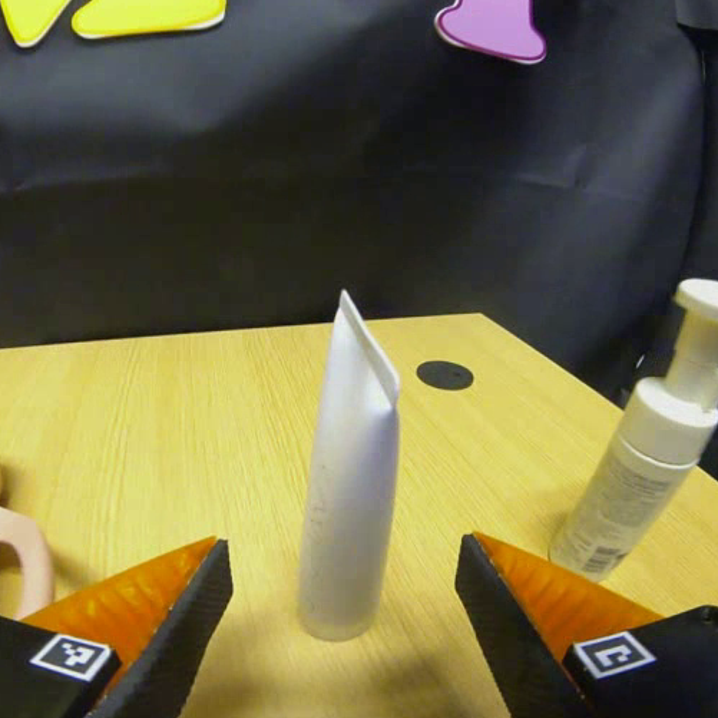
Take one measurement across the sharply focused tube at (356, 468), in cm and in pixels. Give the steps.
Real size ≈ 2.6 cm
Endpoints: (310, 463), (397, 473)
Apparent size = √((397 - 310)² + (473 - 463)²) = 88 px
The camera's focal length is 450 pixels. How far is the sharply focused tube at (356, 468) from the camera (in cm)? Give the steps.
Depth = focal length · real size / apparent size = 450 · 2.6 / 88 = 13.3 cm
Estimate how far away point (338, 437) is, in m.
0.126
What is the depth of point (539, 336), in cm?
59.1
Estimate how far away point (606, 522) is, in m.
0.178
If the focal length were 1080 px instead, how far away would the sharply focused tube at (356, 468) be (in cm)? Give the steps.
Depth = focal length · real size / apparent size = 1080 · 2.6 / 88 = 31.9 cm
